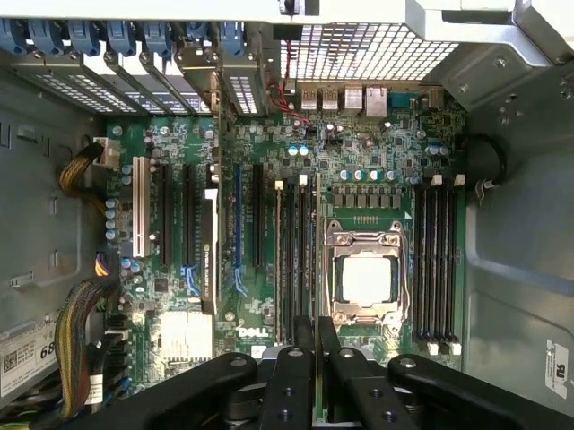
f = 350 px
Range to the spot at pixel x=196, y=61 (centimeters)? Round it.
Its depth is about 20 centimeters.
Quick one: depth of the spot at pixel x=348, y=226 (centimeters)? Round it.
It's roughly 32 centimeters from the lens.
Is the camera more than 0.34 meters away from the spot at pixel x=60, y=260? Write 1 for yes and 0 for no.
0
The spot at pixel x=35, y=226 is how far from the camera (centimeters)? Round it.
Its depth is about 23 centimeters.
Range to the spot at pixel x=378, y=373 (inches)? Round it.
Roughly 4 inches.
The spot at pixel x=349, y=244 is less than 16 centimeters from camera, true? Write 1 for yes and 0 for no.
0
